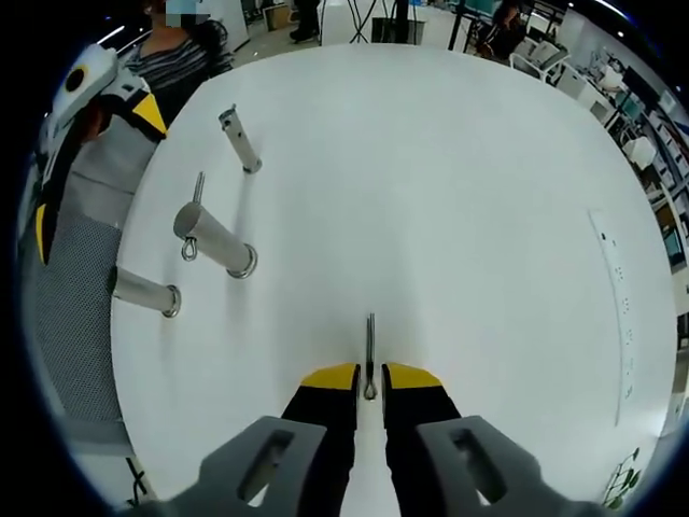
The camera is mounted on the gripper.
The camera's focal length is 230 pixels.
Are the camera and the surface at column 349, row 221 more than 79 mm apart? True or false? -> true
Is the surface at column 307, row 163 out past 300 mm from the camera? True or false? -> false
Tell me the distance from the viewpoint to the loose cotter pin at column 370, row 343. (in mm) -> About 126 mm.
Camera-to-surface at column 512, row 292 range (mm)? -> The depth is 135 mm.
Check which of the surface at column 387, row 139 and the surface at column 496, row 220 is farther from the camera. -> Looks like the surface at column 387, row 139.
